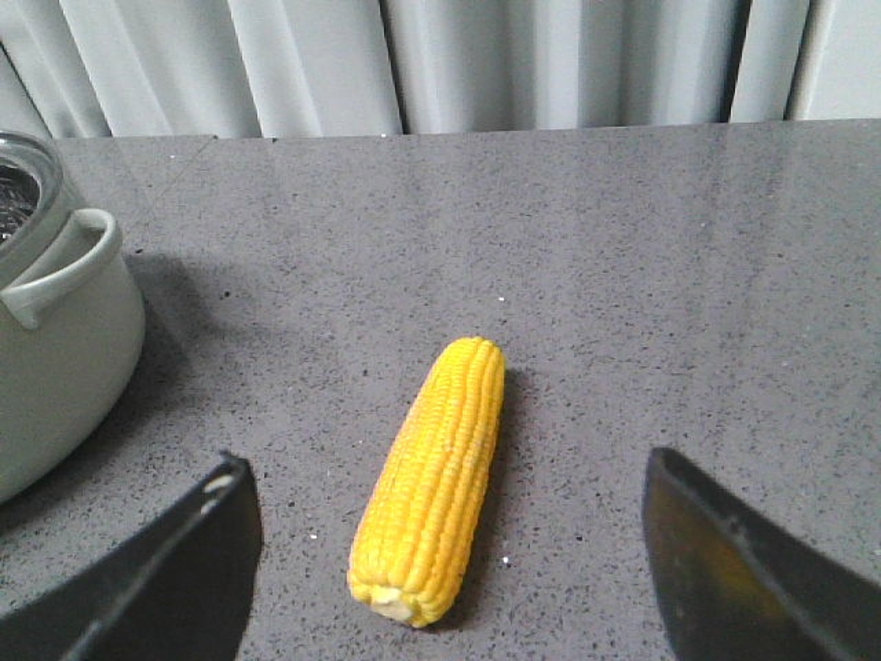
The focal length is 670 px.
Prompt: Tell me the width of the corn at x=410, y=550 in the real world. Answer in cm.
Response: 4.8 cm.

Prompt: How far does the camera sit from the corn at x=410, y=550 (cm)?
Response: 27.9 cm.

